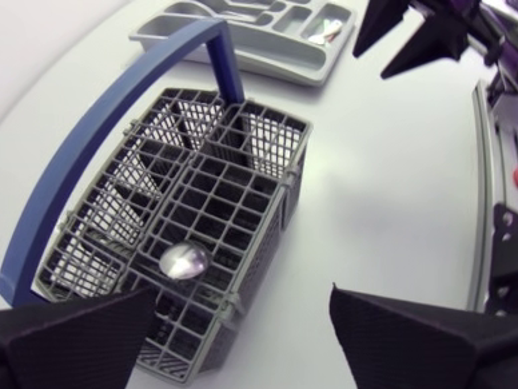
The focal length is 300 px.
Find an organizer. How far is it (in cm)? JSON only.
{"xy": [287, 44], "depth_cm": 43.2}
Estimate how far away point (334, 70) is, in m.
0.435
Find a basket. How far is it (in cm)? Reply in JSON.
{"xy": [195, 182], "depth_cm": 23.5}
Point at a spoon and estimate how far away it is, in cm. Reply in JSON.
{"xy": [183, 262], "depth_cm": 18.5}
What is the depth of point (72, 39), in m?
0.588
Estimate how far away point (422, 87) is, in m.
0.409
